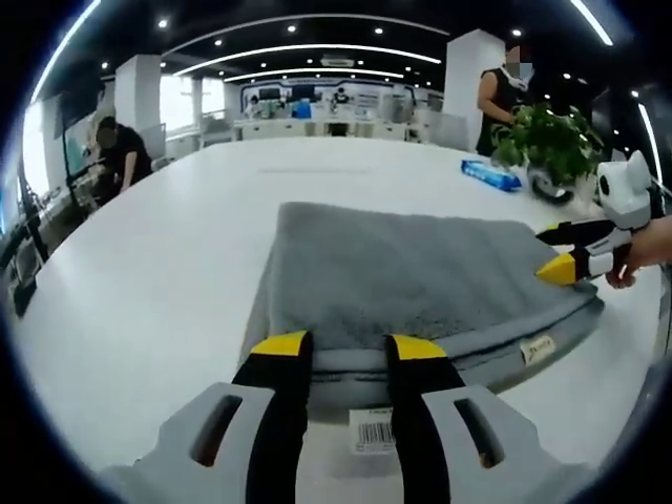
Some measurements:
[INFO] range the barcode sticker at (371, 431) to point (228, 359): 4 inches
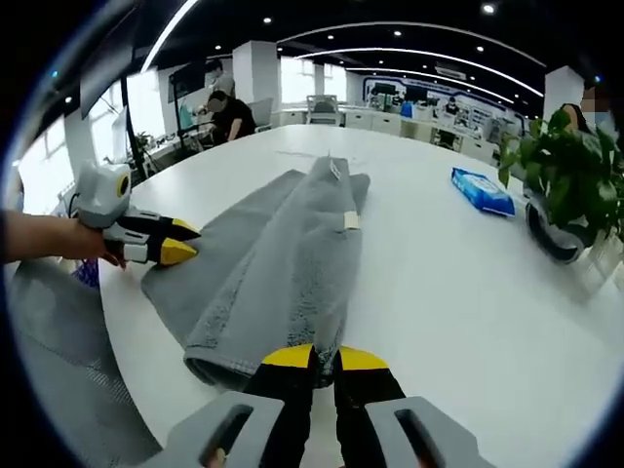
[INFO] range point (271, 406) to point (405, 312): 6 inches
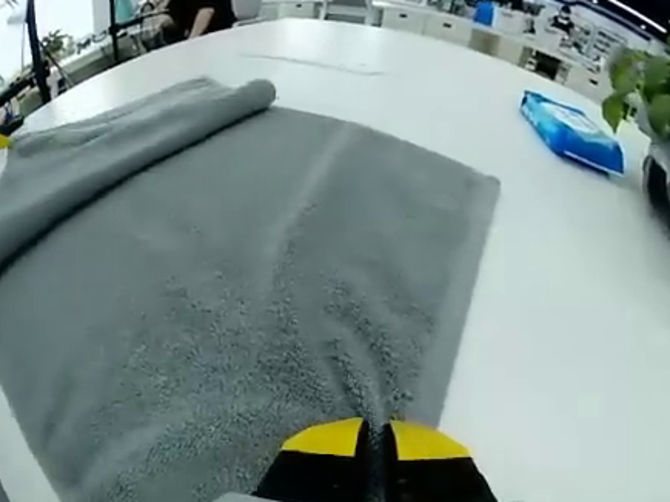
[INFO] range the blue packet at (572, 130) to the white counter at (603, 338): 11 inches
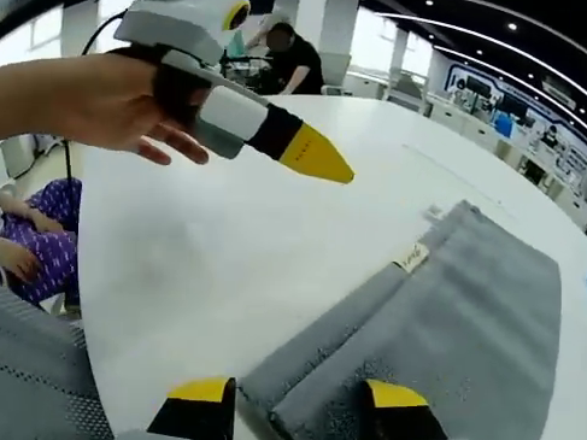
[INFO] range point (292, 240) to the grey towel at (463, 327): 6 inches
